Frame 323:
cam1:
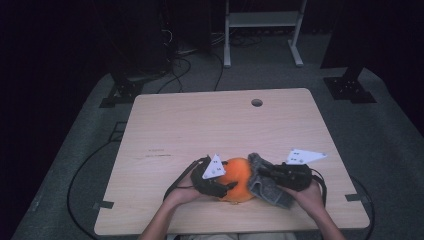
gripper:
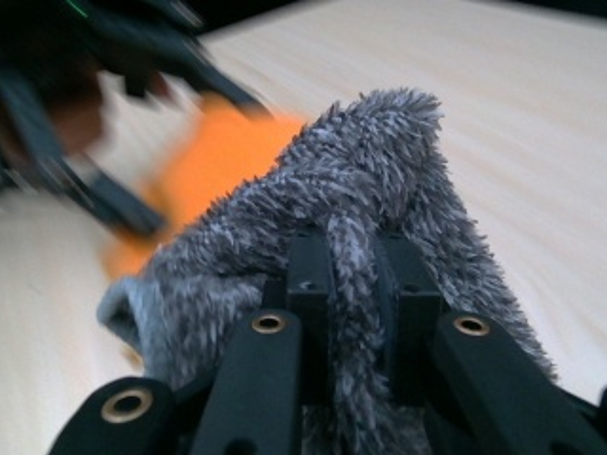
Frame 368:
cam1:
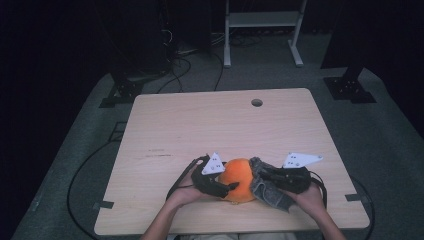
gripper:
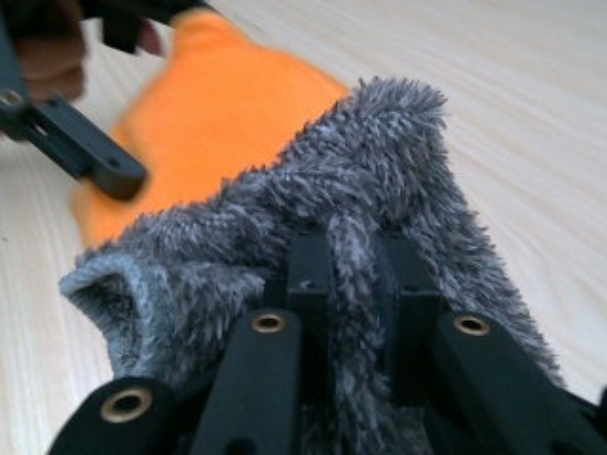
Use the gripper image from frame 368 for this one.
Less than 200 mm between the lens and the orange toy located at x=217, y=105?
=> Yes.
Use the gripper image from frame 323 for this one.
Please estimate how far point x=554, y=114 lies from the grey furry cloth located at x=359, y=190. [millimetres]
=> I'd say 304 mm.
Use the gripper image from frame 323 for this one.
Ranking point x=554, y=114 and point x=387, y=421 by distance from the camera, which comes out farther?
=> The farther one is point x=554, y=114.
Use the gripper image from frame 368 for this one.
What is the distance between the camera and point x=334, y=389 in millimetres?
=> I'd estimate 77 mm.
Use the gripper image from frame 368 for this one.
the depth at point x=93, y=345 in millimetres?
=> 185 mm, roughly.
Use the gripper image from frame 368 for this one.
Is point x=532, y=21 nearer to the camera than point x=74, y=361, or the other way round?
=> Point x=74, y=361 sits closer.
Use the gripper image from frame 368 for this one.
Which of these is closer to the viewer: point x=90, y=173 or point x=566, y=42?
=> Point x=90, y=173, I think.
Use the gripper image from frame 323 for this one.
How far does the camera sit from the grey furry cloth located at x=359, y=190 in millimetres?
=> 88 mm or so.
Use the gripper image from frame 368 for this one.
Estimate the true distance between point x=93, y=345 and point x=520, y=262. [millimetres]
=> About 203 mm apart.
